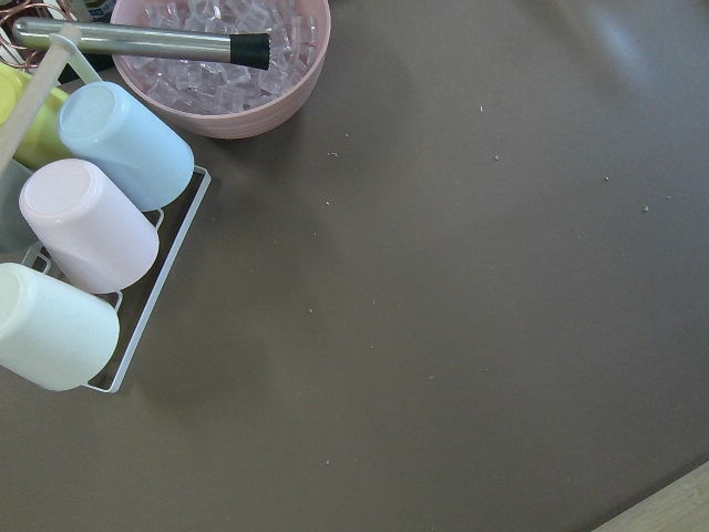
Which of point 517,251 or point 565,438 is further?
point 517,251

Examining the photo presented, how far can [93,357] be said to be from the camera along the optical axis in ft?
1.202

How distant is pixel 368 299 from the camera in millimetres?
484

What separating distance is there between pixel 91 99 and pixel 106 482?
1.016ft

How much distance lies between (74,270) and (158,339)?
4.77 inches

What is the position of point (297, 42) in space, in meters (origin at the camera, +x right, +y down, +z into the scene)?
(-0.056, -0.222, 0.505)

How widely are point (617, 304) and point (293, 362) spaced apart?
0.309 meters

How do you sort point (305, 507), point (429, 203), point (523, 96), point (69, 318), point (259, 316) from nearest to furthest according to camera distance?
point (69, 318) < point (305, 507) < point (259, 316) < point (429, 203) < point (523, 96)

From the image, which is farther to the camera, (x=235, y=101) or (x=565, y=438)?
(x=235, y=101)

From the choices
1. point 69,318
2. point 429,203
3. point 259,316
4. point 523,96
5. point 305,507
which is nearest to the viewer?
point 69,318

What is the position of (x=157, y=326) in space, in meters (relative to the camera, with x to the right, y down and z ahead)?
(-0.181, 0.053, 0.475)

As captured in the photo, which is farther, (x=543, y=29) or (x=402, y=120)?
(x=543, y=29)

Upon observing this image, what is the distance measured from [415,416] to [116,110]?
1.111 feet

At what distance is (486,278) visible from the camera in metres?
0.492

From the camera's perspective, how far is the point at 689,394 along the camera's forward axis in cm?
46.2

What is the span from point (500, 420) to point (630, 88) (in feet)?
1.266

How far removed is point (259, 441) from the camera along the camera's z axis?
17.55 inches

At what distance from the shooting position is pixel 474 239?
50.3 centimetres

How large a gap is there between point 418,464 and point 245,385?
0.166m

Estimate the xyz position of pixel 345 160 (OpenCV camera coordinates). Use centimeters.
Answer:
(-1.0, -11.1, 52.7)

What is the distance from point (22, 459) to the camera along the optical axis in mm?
439

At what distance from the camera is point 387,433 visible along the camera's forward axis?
44.9 cm

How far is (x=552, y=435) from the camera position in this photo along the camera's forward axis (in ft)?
1.477
